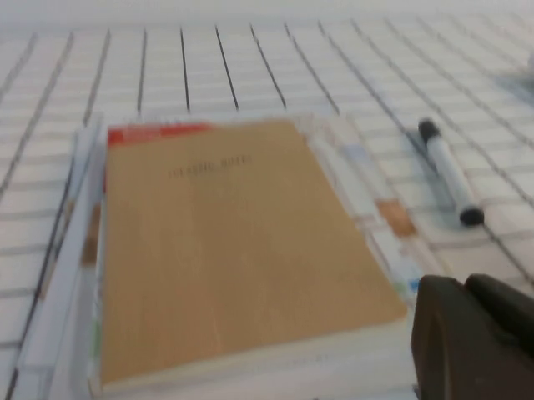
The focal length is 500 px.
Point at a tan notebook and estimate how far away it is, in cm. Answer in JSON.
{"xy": [242, 267], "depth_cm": 25.6}
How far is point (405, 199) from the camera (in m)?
0.353
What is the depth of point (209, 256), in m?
0.263
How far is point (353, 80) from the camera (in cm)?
51.5
